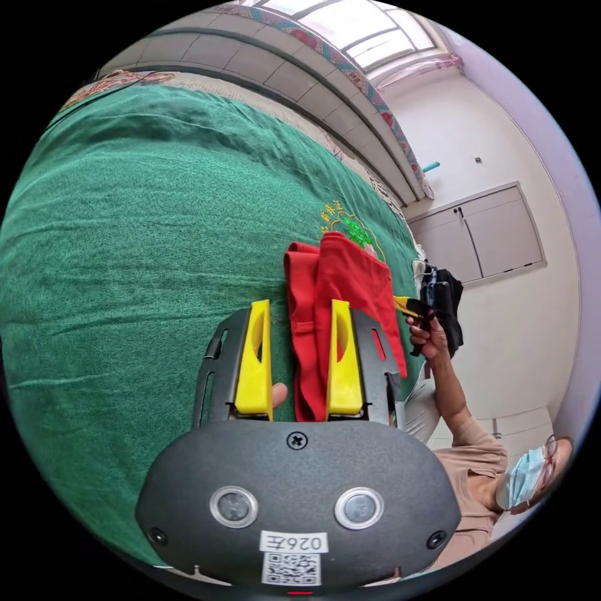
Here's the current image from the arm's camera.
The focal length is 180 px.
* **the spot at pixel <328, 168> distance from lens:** 45.8 cm
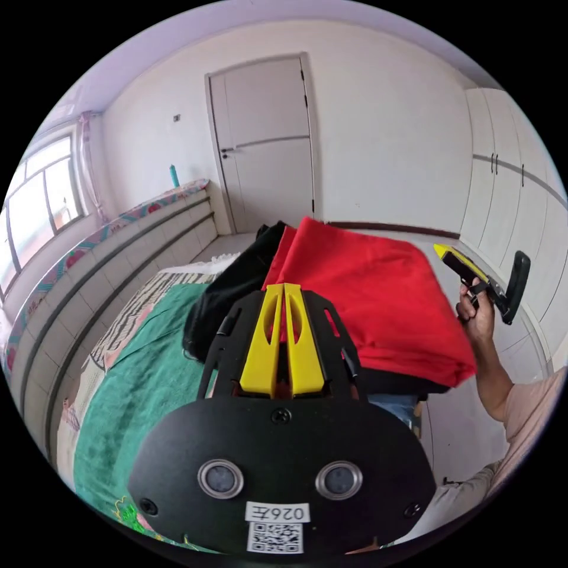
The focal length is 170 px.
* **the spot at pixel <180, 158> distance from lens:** 168.3 cm
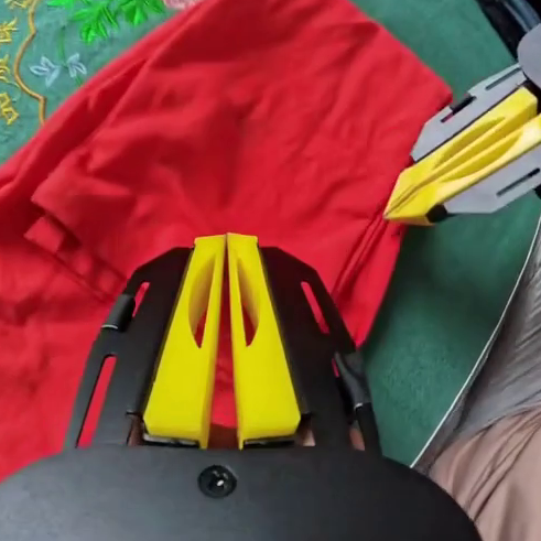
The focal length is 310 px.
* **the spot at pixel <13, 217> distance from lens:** 17.7 cm
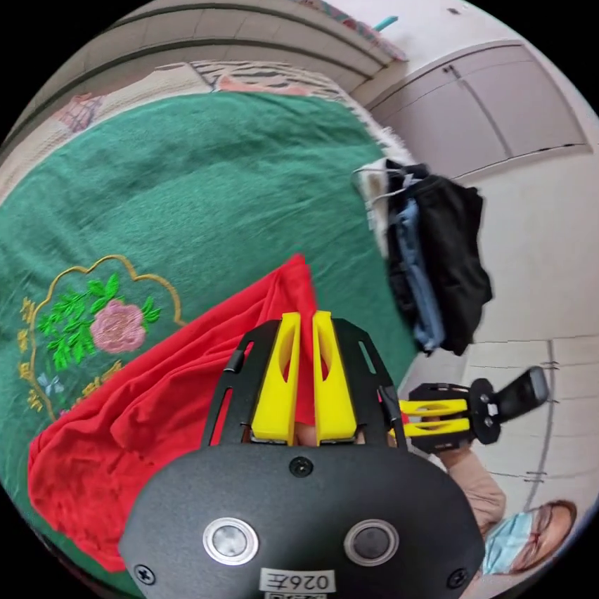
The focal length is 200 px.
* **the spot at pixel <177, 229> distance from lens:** 27.4 cm
